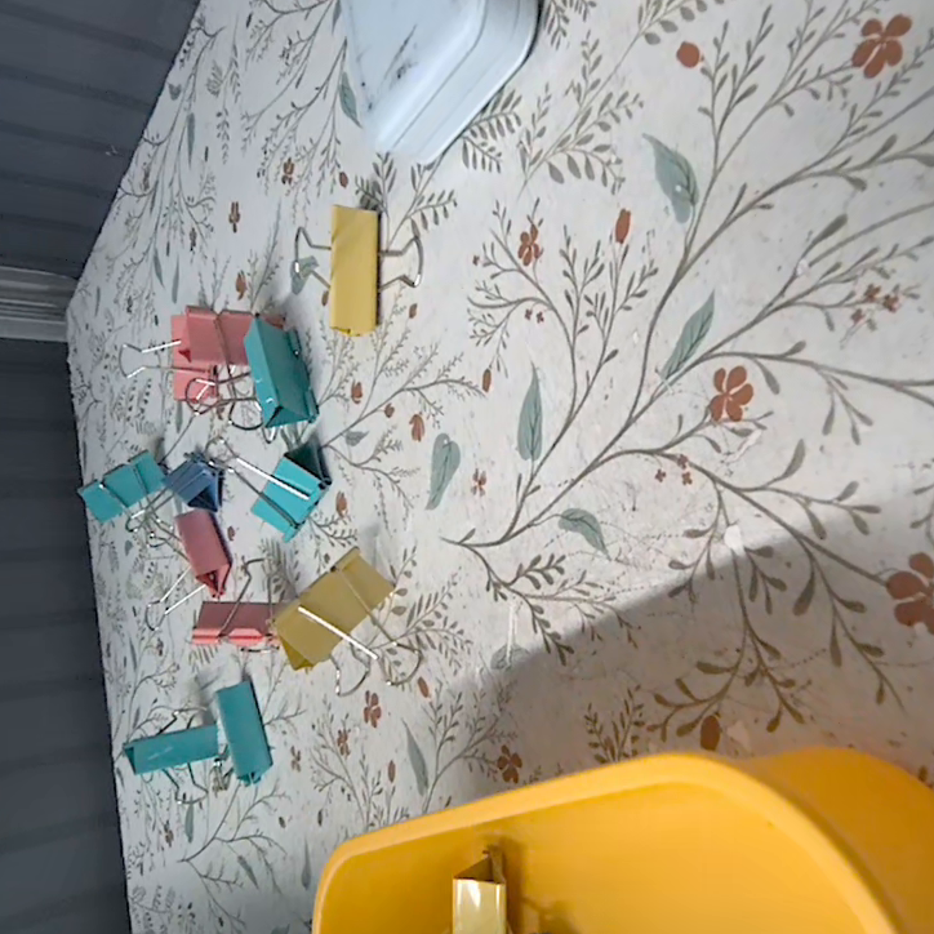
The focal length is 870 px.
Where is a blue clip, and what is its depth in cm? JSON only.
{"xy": [278, 369], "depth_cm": 44.2}
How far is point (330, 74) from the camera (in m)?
0.433
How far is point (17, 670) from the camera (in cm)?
73.8
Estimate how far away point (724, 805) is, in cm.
25.3
